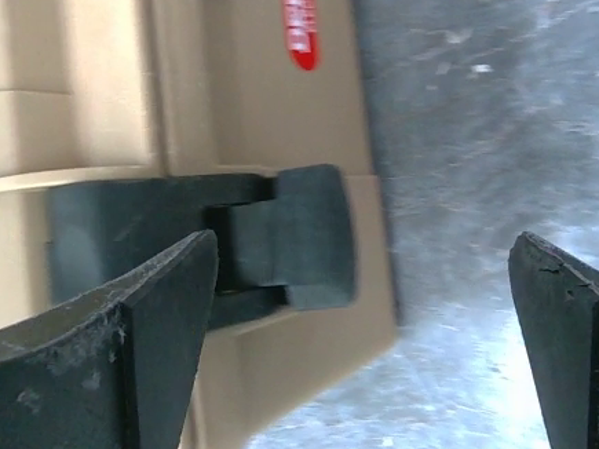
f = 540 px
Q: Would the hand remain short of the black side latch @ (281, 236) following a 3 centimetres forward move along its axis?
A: Nope.
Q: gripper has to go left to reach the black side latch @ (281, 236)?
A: Yep.
